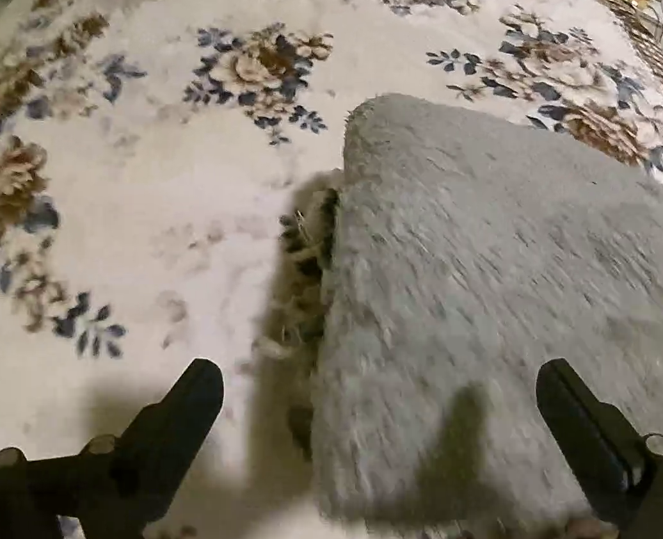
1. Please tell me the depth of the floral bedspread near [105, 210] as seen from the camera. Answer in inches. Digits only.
13.6
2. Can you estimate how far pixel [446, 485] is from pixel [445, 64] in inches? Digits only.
19.9
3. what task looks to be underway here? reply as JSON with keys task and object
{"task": "handling or folding fabric", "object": "fluffy grey fabric item"}
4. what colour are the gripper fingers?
black
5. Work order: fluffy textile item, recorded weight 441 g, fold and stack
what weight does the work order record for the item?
441 g
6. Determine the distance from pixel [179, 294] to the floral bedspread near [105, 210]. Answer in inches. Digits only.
5.1
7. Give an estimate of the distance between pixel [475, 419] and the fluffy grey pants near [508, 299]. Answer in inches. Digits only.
2.2
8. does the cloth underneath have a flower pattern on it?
yes, it does
